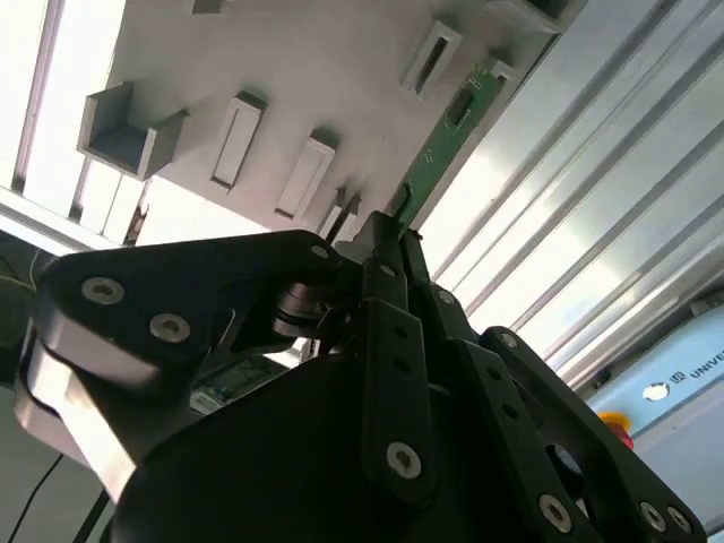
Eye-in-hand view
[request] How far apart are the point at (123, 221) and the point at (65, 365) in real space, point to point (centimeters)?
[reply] about 27.5cm
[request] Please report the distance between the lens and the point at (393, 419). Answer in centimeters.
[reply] about 7.2cm
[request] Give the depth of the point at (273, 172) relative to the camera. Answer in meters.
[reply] about 0.279m
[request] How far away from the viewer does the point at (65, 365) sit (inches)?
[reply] about 2.8in
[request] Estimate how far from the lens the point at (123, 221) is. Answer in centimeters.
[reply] about 31.4cm
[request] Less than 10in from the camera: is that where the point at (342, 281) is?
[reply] yes
